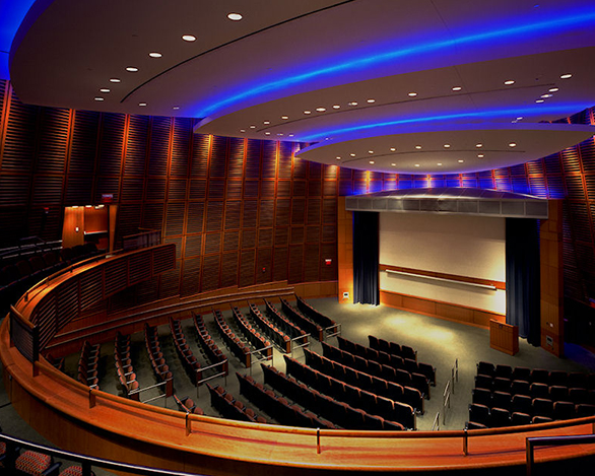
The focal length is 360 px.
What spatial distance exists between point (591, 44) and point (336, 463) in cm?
522

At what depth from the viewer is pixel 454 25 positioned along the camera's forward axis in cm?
423

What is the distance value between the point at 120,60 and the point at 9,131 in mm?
6194

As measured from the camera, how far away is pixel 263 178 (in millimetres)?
15406

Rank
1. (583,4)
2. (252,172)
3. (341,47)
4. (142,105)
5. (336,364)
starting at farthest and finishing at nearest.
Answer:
1. (252,172)
2. (336,364)
3. (142,105)
4. (341,47)
5. (583,4)

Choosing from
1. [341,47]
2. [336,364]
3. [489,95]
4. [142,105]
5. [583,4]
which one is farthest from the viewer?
[336,364]

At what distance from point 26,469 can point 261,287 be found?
1274cm

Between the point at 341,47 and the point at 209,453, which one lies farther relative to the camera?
the point at 341,47

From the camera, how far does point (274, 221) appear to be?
52.5ft

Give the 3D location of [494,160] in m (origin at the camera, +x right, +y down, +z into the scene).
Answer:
(5.93, -2.32, 10.52)

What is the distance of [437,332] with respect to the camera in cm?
1319

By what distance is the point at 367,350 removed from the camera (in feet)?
34.2

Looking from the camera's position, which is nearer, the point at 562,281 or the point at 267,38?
the point at 267,38

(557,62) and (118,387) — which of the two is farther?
(118,387)

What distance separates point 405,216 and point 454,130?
860 centimetres

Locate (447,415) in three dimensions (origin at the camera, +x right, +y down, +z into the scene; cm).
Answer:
(332, 392, 793)

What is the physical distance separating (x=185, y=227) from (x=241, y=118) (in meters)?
6.79

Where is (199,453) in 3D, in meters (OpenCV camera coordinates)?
(-1.07, 2.37, 4.12)

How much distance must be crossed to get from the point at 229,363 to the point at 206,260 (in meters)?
5.13

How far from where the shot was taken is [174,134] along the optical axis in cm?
1290

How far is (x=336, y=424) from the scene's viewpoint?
728 centimetres

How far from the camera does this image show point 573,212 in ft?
35.0

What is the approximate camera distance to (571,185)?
10.3 metres
